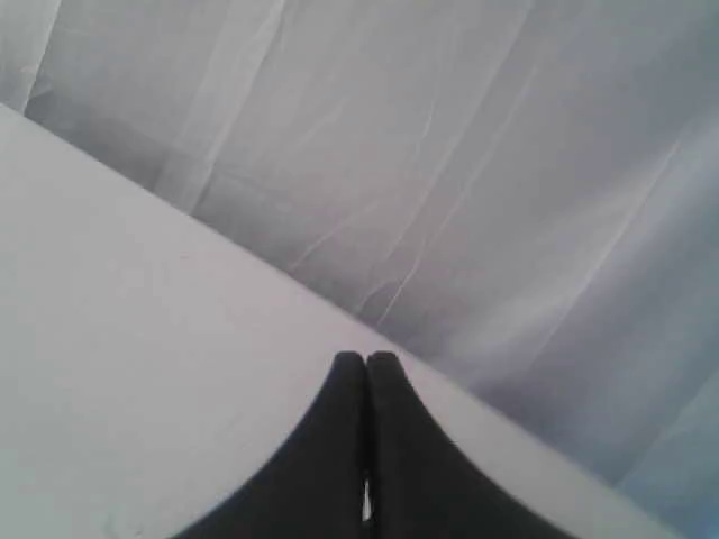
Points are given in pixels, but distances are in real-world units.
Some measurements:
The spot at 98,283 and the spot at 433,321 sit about 17.0 inches from each other.
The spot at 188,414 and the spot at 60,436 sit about 3.7 inches from each other.
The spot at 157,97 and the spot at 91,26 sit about 4.8 inches from each other.
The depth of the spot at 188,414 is 16.3 inches.
